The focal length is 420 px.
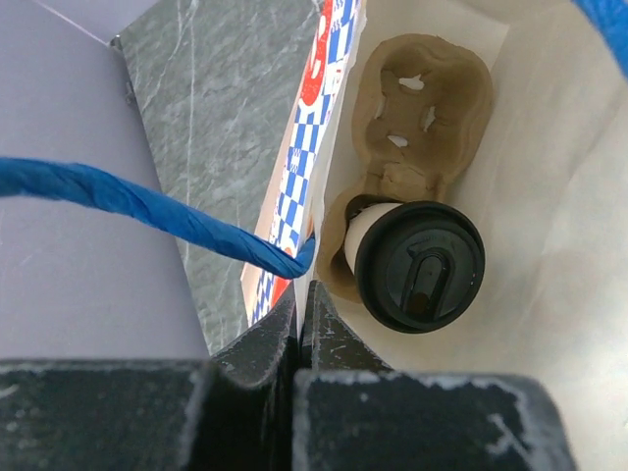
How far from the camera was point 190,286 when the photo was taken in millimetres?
527

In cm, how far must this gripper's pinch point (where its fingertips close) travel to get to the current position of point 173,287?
42.3

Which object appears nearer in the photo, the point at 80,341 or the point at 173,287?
the point at 80,341

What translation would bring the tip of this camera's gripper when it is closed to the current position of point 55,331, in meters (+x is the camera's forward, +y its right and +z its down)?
(0.240, -0.234, 0.069)

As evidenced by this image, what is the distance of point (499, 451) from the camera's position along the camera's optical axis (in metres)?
0.030

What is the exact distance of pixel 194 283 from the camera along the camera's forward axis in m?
0.525

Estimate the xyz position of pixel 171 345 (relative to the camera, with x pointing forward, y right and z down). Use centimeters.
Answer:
(49.4, -16.5, 12.8)

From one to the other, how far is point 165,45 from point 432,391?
2.122ft

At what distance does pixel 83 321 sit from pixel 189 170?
220mm

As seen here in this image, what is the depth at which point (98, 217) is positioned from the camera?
1.590 feet

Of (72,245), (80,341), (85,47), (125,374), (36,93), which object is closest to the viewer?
(125,374)

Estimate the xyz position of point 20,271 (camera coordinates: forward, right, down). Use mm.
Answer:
(385, -264, 32)

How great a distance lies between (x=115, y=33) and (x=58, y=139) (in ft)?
0.798

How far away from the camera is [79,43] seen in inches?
23.41

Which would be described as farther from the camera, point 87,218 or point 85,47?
point 85,47

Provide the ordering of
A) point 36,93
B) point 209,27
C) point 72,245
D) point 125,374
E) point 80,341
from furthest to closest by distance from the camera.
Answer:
point 209,27 → point 36,93 → point 72,245 → point 80,341 → point 125,374

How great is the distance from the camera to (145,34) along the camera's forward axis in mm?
599

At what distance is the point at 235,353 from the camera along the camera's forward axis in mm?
84

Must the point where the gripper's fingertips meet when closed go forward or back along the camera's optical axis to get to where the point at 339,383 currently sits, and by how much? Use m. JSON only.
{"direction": "back", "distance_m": 0.116}

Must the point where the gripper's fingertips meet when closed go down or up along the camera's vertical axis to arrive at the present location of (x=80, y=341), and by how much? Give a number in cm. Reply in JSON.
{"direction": "down", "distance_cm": 8.3}

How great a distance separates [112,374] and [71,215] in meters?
0.488

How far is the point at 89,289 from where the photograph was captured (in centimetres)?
43.6

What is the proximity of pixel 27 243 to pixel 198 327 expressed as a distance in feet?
0.671

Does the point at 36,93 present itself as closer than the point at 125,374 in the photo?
No

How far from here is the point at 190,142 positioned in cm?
54.8

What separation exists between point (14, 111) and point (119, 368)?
536mm

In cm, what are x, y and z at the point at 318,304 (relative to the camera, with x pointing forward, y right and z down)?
(11.3, 0.1, 1.8)
